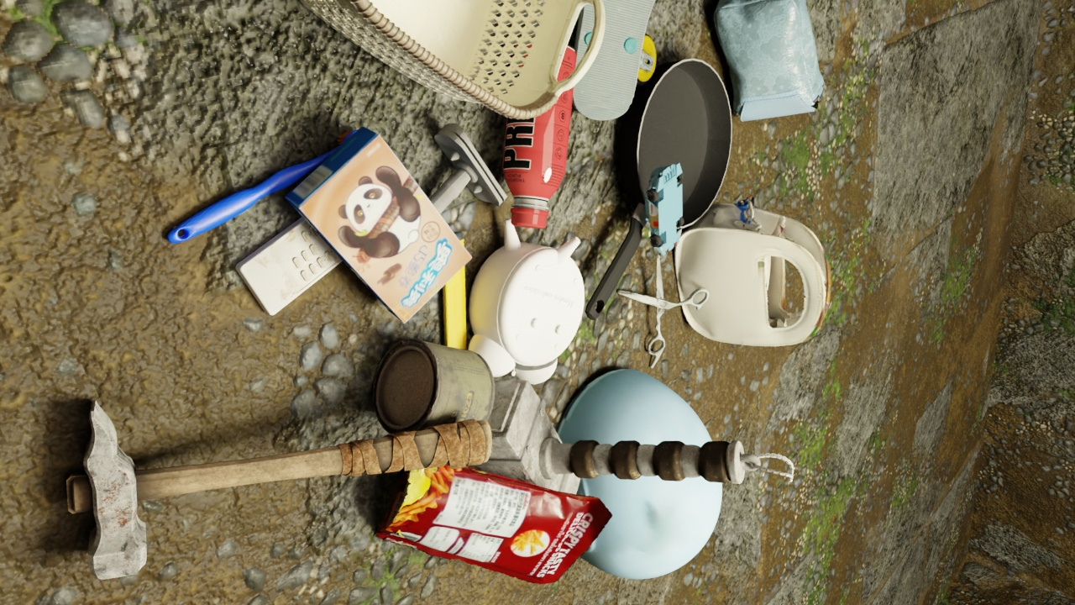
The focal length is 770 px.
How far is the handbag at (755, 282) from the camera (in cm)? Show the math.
Endpoints: (675, 273), (829, 273)
Actual span ≈ 20.4 cm
Apparent span = 829 − 675 = 154 px
Depth = focal length × actual span / apparent span = 770 × 20.4 / 154 = 102.0 cm
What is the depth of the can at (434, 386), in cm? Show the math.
Endpoints: (374, 386), (495, 386)
Actual span ≈ 11.3 cm
Apparent span = 495 − 374 = 121 px
Depth = focal length × actual span / apparent span = 770 × 11.3 / 121 = 71.9 cm
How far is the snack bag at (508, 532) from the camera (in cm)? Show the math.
Endpoints: (397, 502), (589, 547)
Actual span ≈ 19.5 cm
Apparent span = √((589 − 397)² + (547 − 502)²) = 197 px
Depth = focal length × actual span / apparent span = 770 × 19.5 / 197 = 76.2 cm
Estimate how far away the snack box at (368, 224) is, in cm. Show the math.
Endpoints: (326, 160), (442, 286)
Actual span ≈ 14.5 cm
Apparent span = √((442 − 326)² + (286 − 160)²) = 171 px
Depth = focal length × actual span / apparent span = 770 × 14.5 / 171 = 65.3 cm
